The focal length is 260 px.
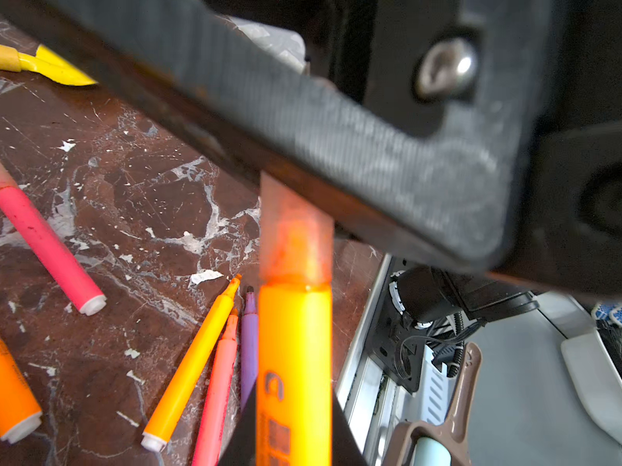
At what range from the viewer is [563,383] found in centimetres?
48.8

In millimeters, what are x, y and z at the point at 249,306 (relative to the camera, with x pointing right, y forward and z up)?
(-54, 223, -60)

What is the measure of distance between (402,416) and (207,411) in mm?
193

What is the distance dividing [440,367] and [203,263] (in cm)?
30.8

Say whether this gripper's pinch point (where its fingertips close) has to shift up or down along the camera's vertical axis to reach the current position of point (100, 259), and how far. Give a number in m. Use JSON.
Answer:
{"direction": "up", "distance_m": 0.032}

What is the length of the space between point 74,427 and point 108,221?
0.13 meters

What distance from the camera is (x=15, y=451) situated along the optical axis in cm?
12.5

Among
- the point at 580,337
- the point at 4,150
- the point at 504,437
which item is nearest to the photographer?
the point at 4,150

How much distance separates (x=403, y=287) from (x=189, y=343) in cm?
24.1

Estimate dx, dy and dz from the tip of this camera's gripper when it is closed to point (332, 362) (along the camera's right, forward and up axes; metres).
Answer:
(0.027, 0.162, -0.067)

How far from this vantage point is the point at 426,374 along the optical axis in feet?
1.03

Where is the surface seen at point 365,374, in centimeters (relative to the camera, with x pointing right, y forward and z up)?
(5.4, 26.8, -13.3)

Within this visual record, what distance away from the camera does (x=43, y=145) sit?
0.20 meters

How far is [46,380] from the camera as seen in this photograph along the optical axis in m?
0.14

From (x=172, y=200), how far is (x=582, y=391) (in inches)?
27.67

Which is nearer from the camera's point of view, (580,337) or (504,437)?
(504,437)

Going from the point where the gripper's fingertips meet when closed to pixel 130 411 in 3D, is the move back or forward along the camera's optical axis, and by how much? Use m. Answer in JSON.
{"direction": "forward", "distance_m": 0.063}

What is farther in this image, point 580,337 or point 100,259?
point 580,337

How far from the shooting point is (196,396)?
7.10 inches

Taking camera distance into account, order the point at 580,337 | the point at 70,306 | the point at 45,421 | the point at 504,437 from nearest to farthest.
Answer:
1. the point at 45,421
2. the point at 70,306
3. the point at 504,437
4. the point at 580,337

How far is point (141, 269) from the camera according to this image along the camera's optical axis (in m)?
0.20

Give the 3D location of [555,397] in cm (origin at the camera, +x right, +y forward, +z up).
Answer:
(38.9, 44.9, -24.7)

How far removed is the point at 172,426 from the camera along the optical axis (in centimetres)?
15.6

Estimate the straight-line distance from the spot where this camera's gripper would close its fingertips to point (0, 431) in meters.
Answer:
0.15

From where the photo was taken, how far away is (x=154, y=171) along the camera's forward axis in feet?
0.81

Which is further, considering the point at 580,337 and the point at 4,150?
the point at 580,337
